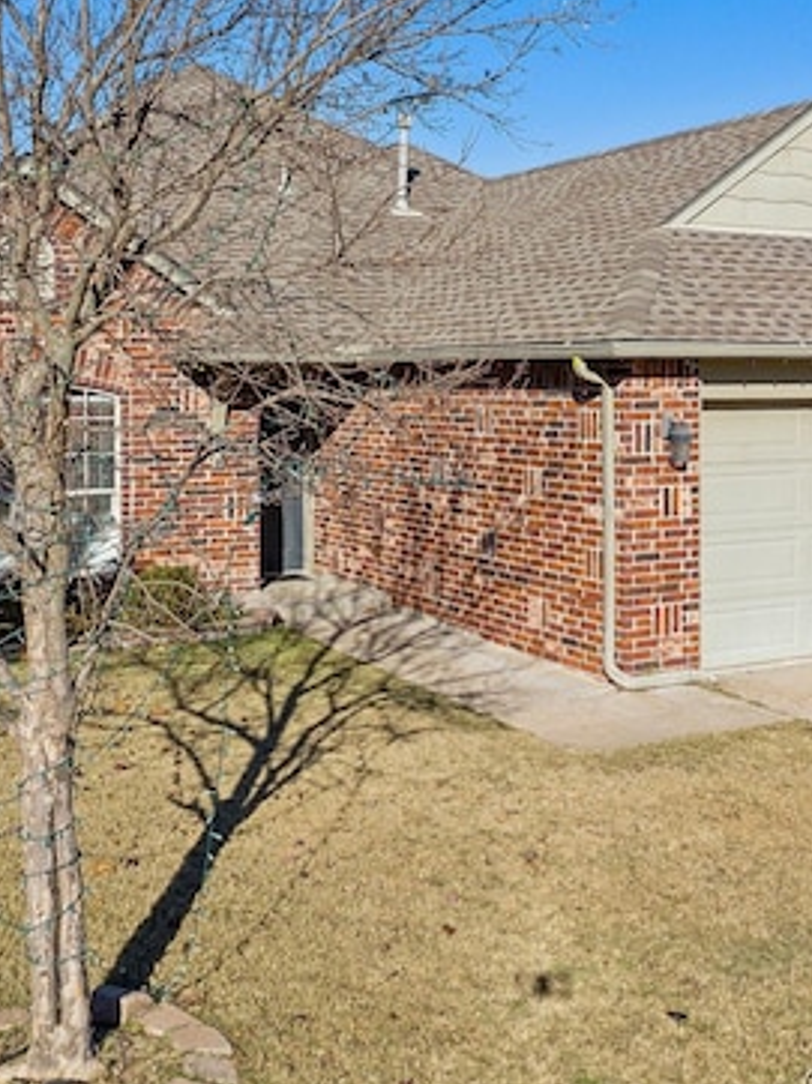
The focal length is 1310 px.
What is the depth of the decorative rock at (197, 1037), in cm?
437.5
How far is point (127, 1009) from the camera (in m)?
4.609
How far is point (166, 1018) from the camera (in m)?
4.508
